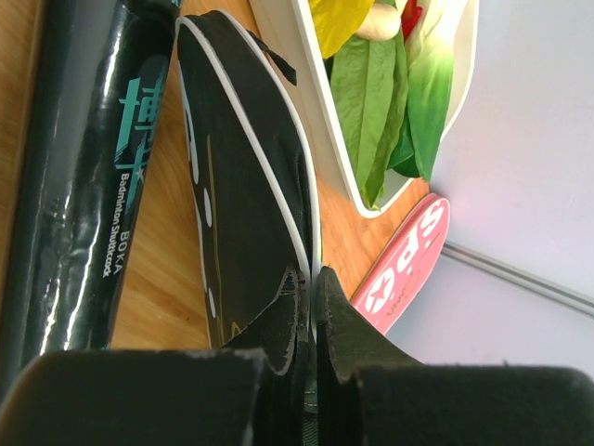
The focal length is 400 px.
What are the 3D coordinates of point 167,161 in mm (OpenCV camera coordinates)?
(-101, -48, 319)

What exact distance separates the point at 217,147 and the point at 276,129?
4.2 cm

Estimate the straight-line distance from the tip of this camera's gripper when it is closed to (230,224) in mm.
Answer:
53

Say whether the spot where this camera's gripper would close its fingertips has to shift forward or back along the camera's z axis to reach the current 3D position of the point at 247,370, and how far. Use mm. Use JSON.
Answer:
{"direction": "back", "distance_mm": 116}

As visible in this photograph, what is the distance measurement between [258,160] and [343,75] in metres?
0.262

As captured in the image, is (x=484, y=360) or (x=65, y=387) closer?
(x=65, y=387)

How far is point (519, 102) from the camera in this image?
0.533 meters

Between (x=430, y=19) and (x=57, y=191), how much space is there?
15.34 inches

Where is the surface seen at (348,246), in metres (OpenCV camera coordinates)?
(0.078, 0.036, 0.604)

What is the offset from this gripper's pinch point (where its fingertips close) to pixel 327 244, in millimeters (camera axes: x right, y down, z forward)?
(36, 11, 405)

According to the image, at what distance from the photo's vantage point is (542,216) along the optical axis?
68.1cm

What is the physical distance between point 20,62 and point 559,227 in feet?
2.501

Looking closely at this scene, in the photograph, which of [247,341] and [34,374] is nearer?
[34,374]

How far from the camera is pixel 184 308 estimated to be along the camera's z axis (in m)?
0.391

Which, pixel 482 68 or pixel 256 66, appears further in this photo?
pixel 482 68

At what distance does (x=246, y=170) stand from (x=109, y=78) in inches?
4.06

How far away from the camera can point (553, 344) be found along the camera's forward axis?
2.559ft

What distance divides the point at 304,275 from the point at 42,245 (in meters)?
0.167

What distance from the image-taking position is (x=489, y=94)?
552mm

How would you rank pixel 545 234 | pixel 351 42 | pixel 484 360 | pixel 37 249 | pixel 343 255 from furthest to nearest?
pixel 484 360 > pixel 545 234 > pixel 343 255 > pixel 351 42 > pixel 37 249

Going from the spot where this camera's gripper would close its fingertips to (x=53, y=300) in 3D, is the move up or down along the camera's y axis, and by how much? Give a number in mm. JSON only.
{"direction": "down", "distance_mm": 25}

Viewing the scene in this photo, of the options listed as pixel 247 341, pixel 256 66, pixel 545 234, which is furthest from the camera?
pixel 545 234

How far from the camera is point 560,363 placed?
758mm

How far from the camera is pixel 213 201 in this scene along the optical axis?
0.198 metres

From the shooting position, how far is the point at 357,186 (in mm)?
398

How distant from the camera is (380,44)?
0.374 metres

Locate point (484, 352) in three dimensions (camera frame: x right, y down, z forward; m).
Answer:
(0.394, 0.272, 0.816)
